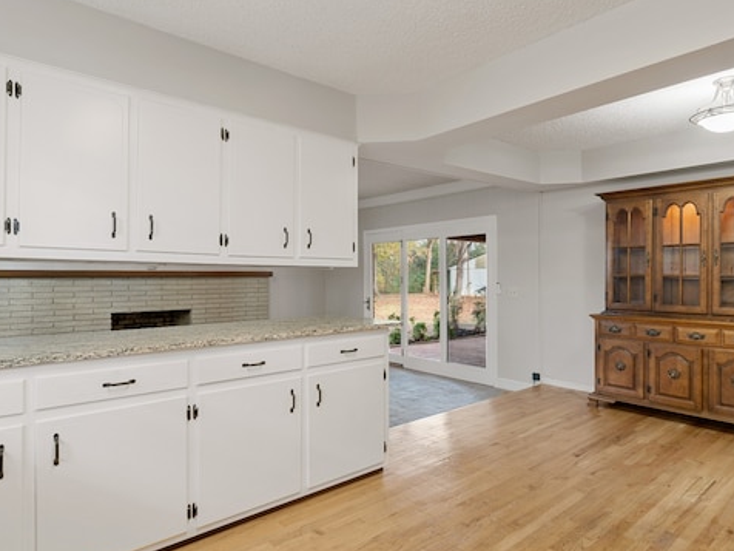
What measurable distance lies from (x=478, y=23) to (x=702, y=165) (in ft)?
9.87

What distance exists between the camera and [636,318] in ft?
14.1

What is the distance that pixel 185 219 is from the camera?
8.35 ft

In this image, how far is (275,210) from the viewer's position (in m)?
2.89

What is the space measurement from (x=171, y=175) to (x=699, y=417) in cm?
453

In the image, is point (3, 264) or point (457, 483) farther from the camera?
point (3, 264)

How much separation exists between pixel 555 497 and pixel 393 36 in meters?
2.76

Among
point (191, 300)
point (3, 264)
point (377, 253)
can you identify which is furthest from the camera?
point (377, 253)

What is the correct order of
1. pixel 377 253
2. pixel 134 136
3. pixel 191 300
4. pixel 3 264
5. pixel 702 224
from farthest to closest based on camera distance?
pixel 377 253, pixel 191 300, pixel 3 264, pixel 702 224, pixel 134 136

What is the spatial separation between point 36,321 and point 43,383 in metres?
3.81

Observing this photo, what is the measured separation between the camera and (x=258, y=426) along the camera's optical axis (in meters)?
2.51

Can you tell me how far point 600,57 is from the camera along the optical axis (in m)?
2.33

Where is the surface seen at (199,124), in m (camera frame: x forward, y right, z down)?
(2.59, -0.91, -0.82)

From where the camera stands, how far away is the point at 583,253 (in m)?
5.14

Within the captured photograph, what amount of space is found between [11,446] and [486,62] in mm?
3010

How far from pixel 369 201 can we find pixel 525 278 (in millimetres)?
2974

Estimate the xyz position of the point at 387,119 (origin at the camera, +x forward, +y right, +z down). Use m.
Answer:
(3.33, 0.15, -1.10)

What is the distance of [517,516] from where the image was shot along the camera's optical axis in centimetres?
254

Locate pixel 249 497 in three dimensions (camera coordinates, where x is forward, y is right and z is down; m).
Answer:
(2.48, -0.61, 1.16)

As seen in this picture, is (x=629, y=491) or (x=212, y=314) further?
(x=212, y=314)

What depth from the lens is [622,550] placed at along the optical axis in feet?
7.28

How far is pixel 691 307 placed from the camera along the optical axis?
4059 mm

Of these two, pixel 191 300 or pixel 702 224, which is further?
pixel 191 300
